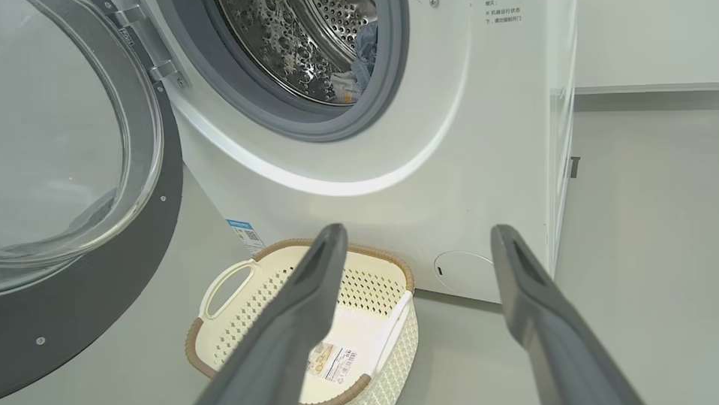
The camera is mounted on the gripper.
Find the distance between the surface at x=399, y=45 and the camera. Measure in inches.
About 14.4 inches.
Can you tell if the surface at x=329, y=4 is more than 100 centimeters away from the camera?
No.
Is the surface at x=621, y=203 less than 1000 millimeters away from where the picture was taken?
Yes.
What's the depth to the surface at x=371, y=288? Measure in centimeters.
About 56.6 centimeters.
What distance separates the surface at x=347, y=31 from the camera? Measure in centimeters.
About 74.0 centimeters.
